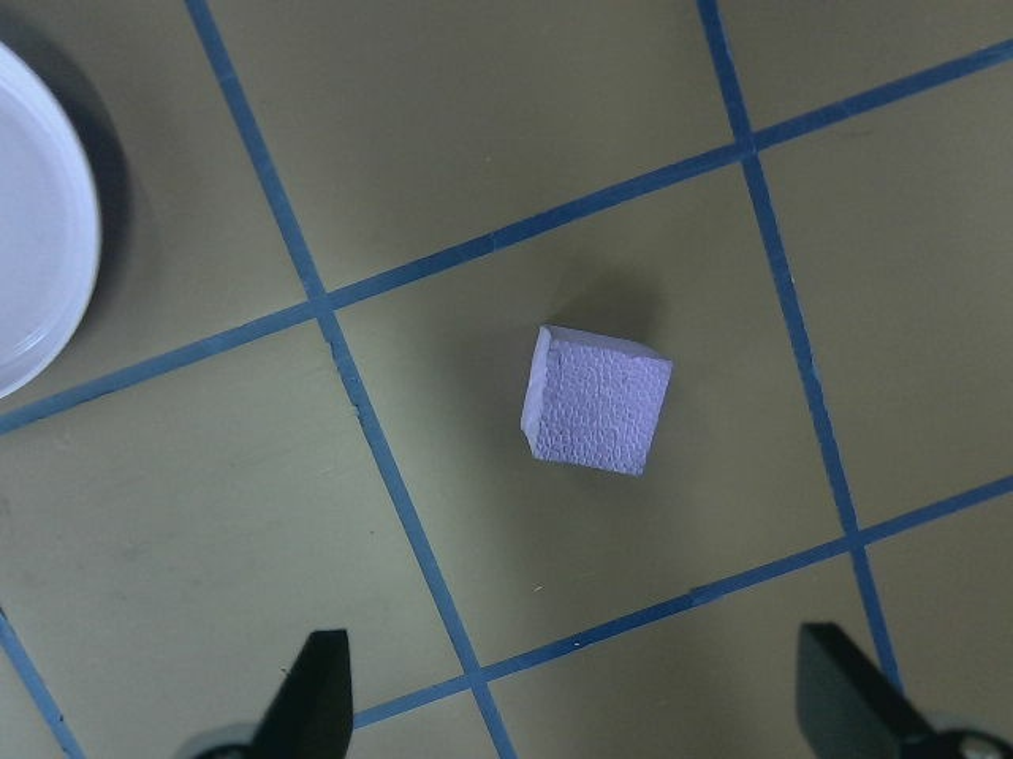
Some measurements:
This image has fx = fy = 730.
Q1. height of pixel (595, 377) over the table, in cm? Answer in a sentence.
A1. Its height is 6.2 cm.

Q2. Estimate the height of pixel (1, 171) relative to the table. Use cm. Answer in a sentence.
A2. Its height is 0.0 cm.

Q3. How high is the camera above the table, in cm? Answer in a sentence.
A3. It's 39.5 cm up.

